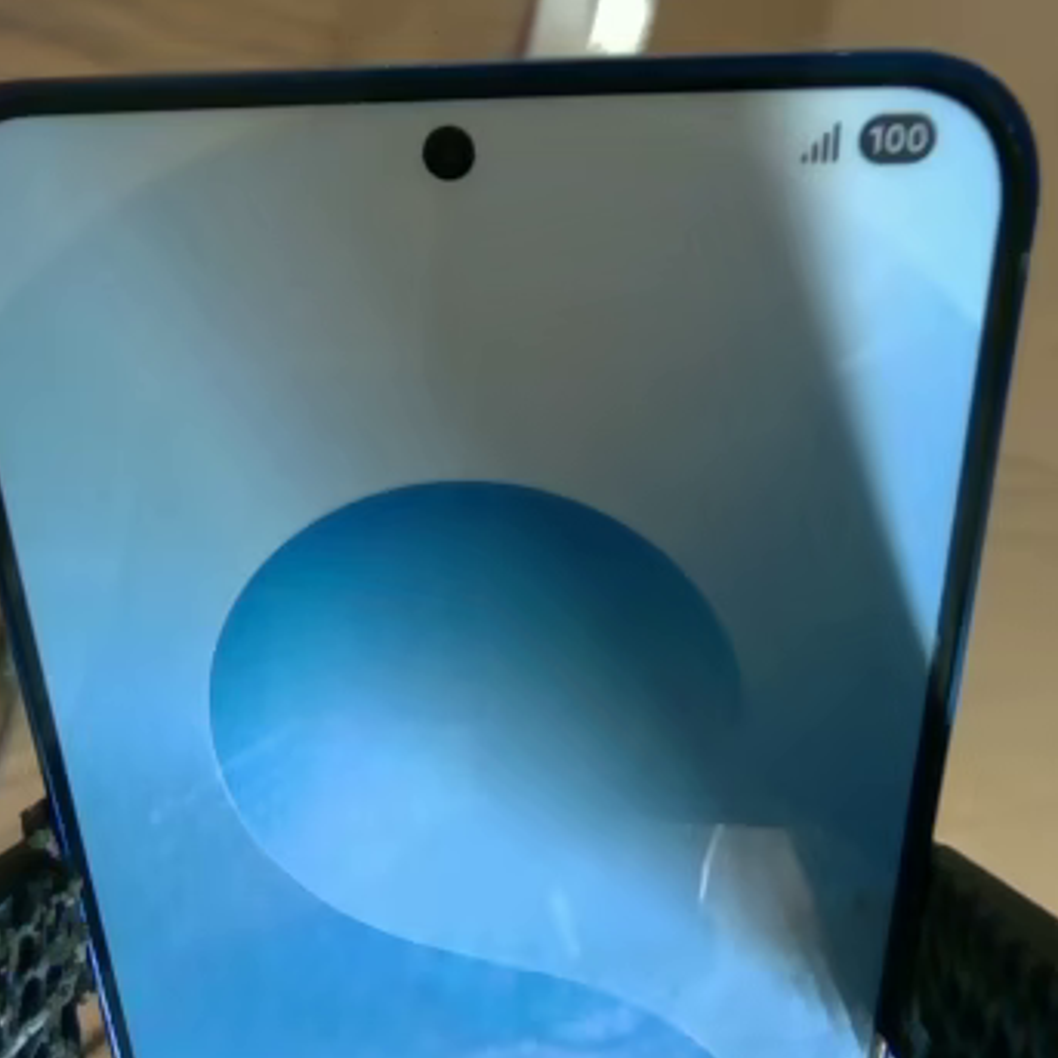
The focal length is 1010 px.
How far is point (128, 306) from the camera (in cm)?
7.2
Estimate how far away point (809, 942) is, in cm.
8.9
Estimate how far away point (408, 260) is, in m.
0.070
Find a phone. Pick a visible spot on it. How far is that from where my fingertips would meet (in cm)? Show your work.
Where the fingertips would meet: pixel (484, 895), depth ≈ 9.5 cm
Phone: pixel (476, 368), depth ≈ 7.3 cm
Ahead = object depth - fingertip depth = 7.3 - 9.5 = -2.2 cm
Right of the fingertips ≈ 0.0 cm
Down from the fingertips ≈ -4.6 cm
Total distance = √(ahead² + right² + down²) = √((-2.2)² + 0.0² + (-4.6)²) = 5.1 cm
